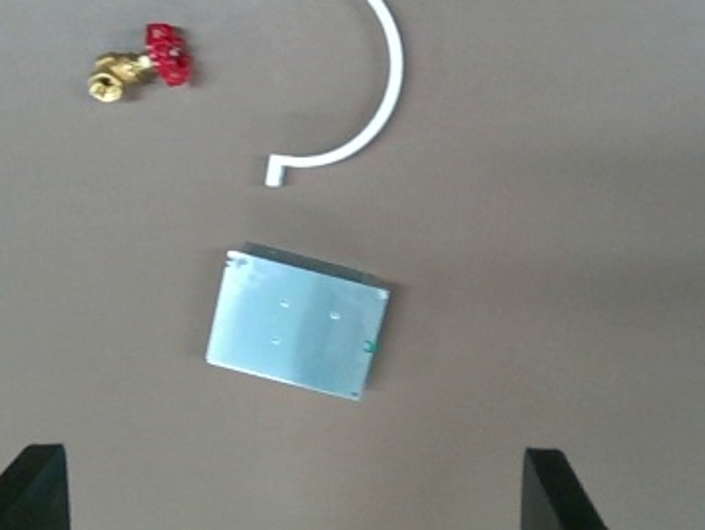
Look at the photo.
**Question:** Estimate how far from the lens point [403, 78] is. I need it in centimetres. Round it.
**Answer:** 60 centimetres

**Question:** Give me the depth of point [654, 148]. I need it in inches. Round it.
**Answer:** 24 inches

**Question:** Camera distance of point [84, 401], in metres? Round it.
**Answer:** 0.69 metres

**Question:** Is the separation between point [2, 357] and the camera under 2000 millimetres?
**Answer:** Yes

